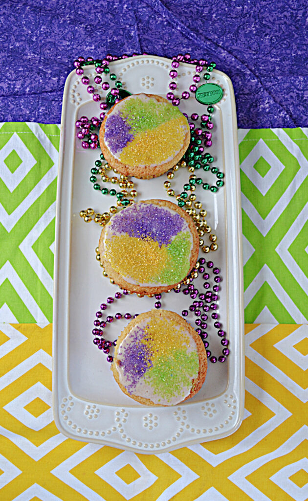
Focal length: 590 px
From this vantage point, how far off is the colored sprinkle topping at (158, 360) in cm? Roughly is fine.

Looks like 50 cm.

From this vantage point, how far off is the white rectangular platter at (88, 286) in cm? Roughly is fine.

Looks like 53 cm.

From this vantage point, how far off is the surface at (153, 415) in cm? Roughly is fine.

Looks like 52 cm.

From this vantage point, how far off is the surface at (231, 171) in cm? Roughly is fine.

Looks like 54 cm.

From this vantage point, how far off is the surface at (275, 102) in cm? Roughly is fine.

Looks like 57 cm.

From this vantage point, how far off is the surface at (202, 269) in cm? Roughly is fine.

Looks like 54 cm.

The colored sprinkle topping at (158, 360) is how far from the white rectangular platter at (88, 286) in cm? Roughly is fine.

The distance is about 9 cm.

